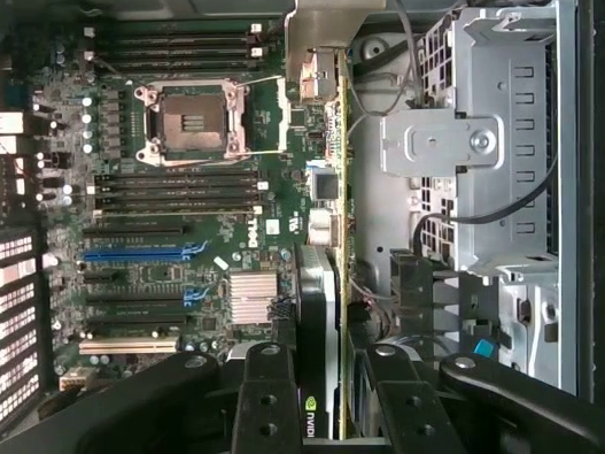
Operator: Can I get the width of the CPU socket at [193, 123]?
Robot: 86 millimeters.
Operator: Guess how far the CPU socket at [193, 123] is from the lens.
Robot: 402 millimeters.
